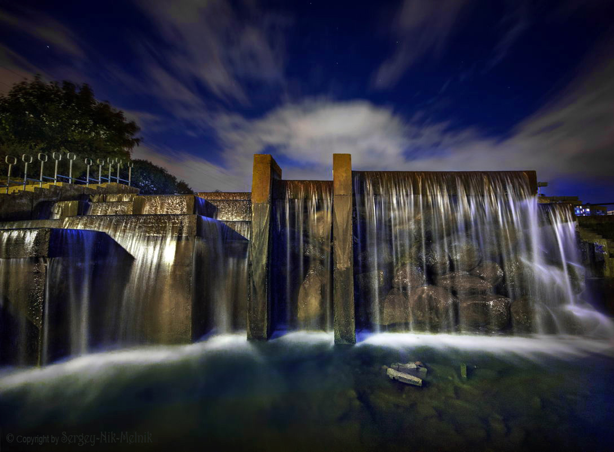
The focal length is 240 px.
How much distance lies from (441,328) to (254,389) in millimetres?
5208

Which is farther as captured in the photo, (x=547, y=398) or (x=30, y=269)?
(x=30, y=269)

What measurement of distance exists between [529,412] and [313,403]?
3144 millimetres

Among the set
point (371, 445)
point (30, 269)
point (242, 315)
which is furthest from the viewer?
point (242, 315)

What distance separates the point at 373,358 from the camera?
17.2ft

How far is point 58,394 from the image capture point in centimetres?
388

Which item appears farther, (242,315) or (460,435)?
(242,315)

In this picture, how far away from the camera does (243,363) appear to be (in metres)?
5.07

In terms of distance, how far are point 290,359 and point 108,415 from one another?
3055 millimetres

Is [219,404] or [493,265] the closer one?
[219,404]

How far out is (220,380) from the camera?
4.42m

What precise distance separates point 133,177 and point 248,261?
27209 millimetres

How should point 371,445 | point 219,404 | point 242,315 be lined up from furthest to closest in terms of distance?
1. point 242,315
2. point 219,404
3. point 371,445

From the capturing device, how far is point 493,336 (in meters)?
6.46

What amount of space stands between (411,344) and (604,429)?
10.1ft

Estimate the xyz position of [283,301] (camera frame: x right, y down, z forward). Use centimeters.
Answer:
(-69, 222, 719)

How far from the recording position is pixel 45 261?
15.1ft

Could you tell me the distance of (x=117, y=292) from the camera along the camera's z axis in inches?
216

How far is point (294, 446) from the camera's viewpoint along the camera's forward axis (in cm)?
299

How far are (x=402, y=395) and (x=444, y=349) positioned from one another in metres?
2.39

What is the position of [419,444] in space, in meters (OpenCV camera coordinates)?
(1.37, 2.66, 2.97)

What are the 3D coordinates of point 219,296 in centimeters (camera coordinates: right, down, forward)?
(-230, 185, 642)

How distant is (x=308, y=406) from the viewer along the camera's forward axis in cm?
375
